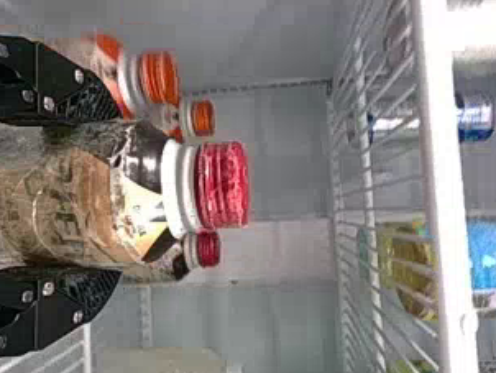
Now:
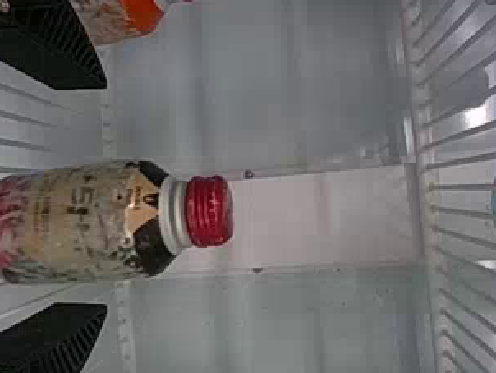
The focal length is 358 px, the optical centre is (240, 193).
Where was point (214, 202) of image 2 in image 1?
[211, 245]
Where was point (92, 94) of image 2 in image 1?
hidden
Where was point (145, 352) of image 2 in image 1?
[157, 335]
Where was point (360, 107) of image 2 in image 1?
[302, 180]
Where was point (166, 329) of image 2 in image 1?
[172, 319]
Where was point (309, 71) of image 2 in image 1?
[271, 155]
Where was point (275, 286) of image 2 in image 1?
[245, 292]
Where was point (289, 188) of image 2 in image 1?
[256, 229]
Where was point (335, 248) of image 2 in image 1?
[283, 269]
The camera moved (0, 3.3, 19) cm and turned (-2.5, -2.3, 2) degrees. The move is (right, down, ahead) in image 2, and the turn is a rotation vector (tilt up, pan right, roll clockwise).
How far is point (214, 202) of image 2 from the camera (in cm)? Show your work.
In image 1: (211, 245)
Lens distortion: small
With the camera's turn undone = (211, 245) rotated by (2.5, 2.3, -2) degrees = (227, 230)
Disparity in y = 230 - 202 = 28 px
Pixels from centre = 230 - 193 = 37 px
Depth = (focal length * move down - pixels from centre * move ahead) / disparity = (358 * 3.3 - 37 * 19) / 28 = (1181.4 - 703) / 28 = 478.4 / 28 = 17.1 cm
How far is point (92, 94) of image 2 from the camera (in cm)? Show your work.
In image 1: hidden, so can't triangulate
Depth by eye ≈ 34.3 cm
